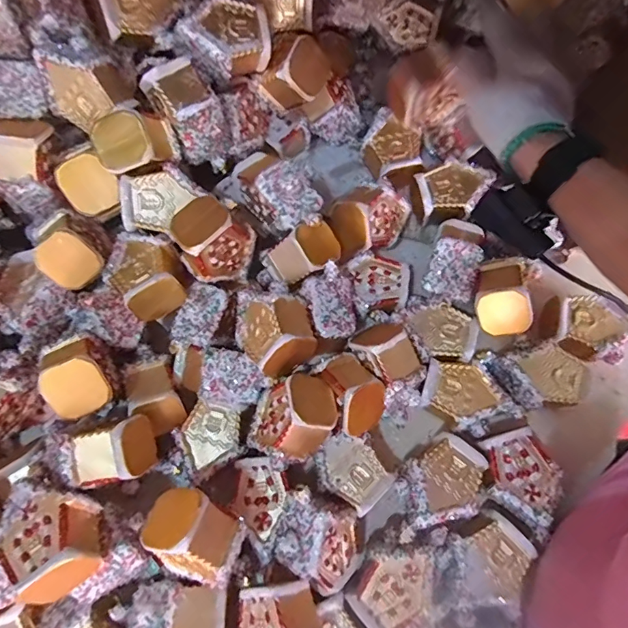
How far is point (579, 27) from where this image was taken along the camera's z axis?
1.661 ft

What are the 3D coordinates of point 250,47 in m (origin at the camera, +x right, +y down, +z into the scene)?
(-0.062, -0.259, 0.445)

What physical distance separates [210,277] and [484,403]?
0.955 ft

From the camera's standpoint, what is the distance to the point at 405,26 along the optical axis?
22.34 inches

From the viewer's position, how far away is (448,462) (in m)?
0.420

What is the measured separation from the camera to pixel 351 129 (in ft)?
1.807

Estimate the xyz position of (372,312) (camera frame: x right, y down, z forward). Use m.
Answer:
(0.062, -0.001, 0.480)

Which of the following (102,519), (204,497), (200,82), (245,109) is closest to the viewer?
(204,497)

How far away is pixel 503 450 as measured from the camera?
0.424 meters

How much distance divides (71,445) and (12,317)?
146 mm

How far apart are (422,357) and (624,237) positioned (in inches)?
7.88

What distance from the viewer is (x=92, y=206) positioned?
43.6 centimetres

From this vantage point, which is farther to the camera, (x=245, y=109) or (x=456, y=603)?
(x=245, y=109)

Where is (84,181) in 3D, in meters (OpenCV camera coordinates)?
(-0.218, -0.126, 0.431)

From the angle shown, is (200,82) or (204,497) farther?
(200,82)

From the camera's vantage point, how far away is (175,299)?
17.28 inches

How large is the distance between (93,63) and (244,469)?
40.2 centimetres

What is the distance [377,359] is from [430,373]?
0.184ft

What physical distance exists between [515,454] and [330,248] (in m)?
0.264

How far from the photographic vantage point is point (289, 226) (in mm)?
441

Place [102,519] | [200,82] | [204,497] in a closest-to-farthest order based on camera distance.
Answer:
[204,497], [102,519], [200,82]

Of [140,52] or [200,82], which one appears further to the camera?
[140,52]

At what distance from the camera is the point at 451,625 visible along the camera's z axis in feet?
1.296
